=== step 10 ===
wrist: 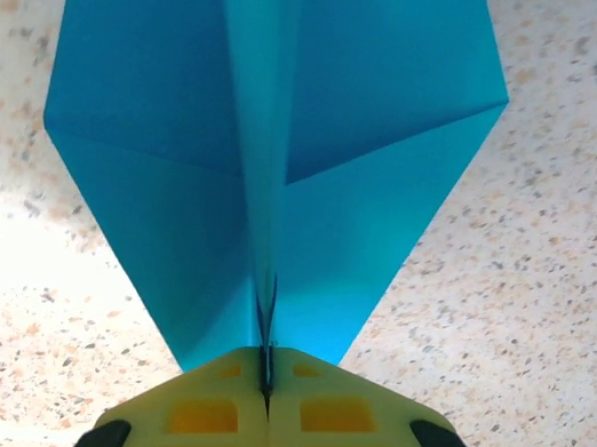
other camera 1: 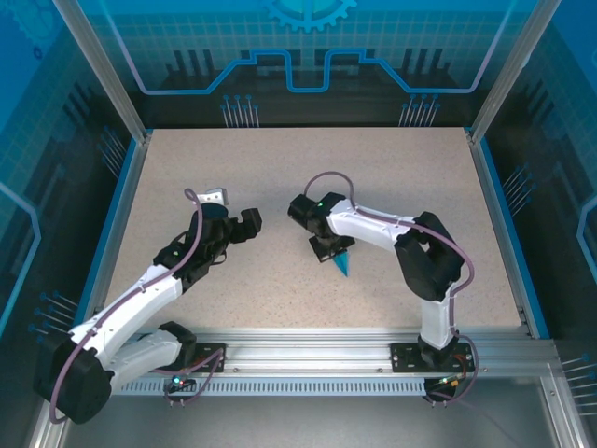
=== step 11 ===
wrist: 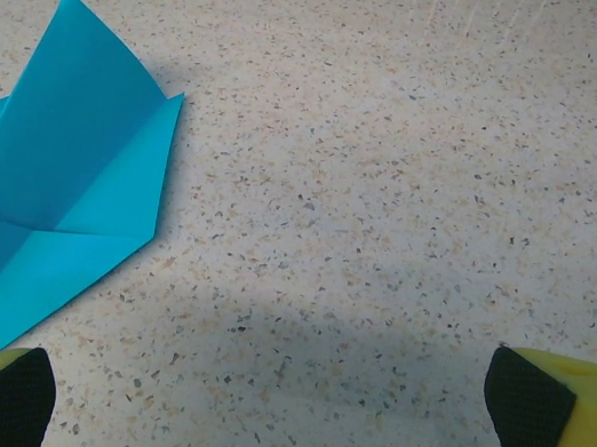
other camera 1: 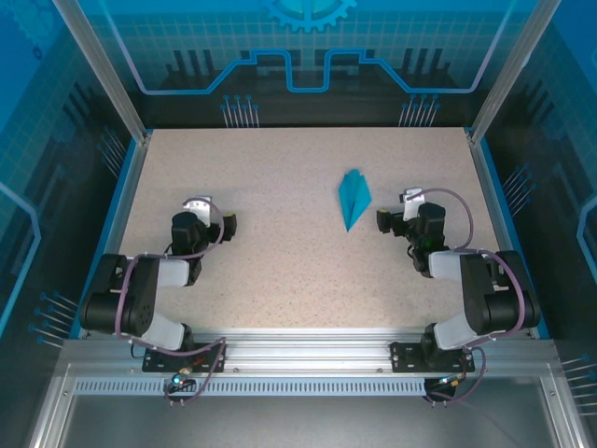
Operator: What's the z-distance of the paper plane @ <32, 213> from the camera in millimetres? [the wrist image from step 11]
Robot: 200 mm
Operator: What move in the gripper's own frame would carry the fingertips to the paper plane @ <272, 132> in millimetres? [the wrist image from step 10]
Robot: 1 mm right, then 39 mm up, then 40 mm forward
